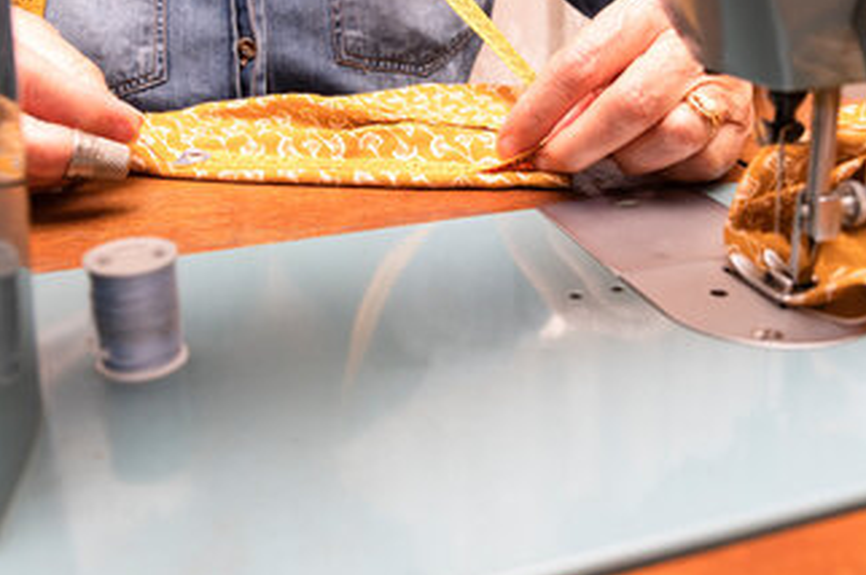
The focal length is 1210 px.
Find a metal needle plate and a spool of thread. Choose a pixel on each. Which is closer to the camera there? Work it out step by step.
Metal needle plate: pixel (692, 267), depth ≈ 35.5 cm
Spool of thread: pixel (135, 307), depth ≈ 29.4 cm
Compare the depths: 29.4 < 35.5
Closer to the camera: spool of thread
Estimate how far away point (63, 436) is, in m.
0.28
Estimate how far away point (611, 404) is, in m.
0.28
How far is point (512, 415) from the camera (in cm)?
28.1
